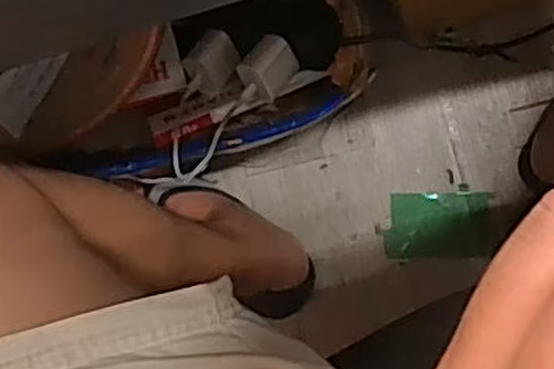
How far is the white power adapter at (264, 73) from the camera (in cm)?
67.2
